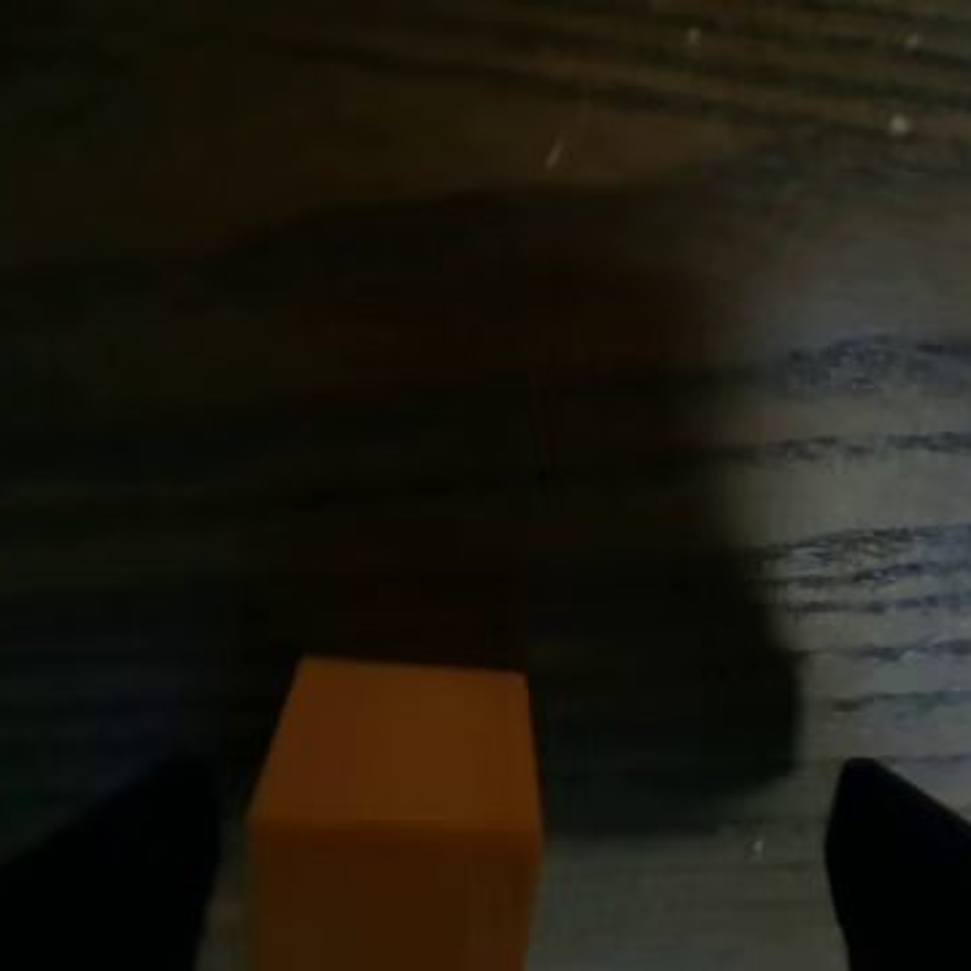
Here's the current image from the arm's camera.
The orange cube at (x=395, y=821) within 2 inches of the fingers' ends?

Yes

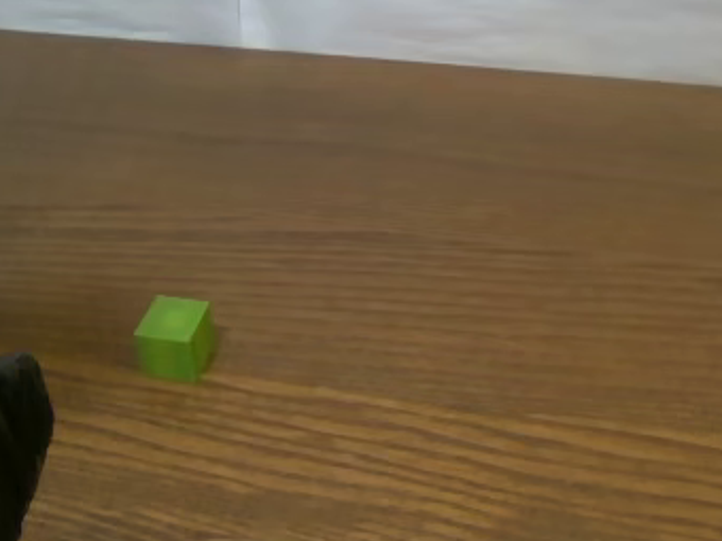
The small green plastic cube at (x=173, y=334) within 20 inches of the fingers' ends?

Yes

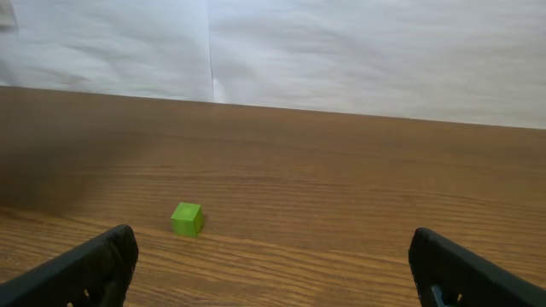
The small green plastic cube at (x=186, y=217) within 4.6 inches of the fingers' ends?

No

